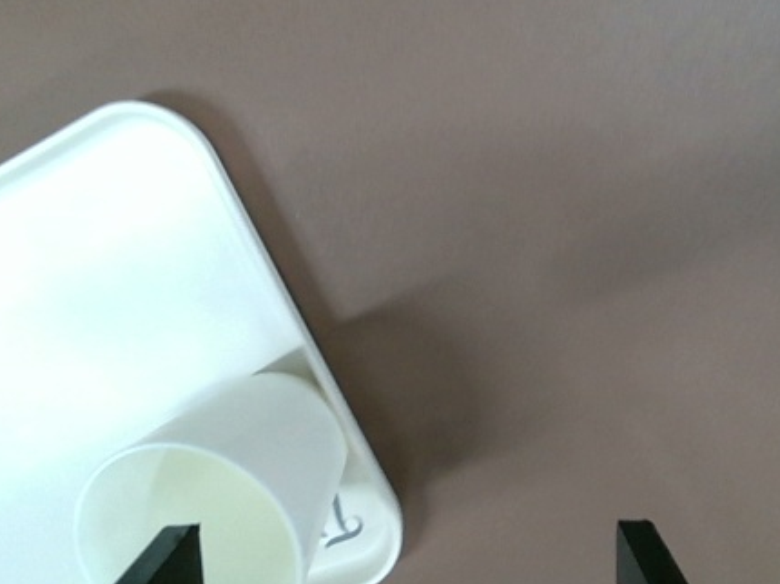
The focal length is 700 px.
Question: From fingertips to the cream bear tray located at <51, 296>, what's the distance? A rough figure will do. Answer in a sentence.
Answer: The cream bear tray located at <51, 296> sits 8in from the gripper's fingertips.

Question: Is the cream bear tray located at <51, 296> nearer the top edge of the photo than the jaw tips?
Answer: Yes.

